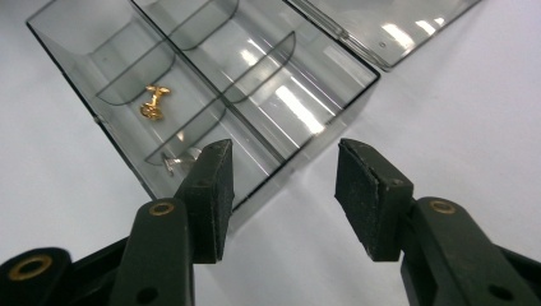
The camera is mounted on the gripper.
Pixel (535,171) appears at a camera distance of 15.4 centimeters.
The z-distance from the camera to pixel (38,13) is 17.6 centimeters.
In this image, the depth of pixel (89,250) is roughly 17.7 centimeters.
Between pixel (29,74) and pixel (412,73), the greater distance from the camera belongs to pixel (29,74).
The photo places pixel (83,217) at a depth of 18.4 centimeters.
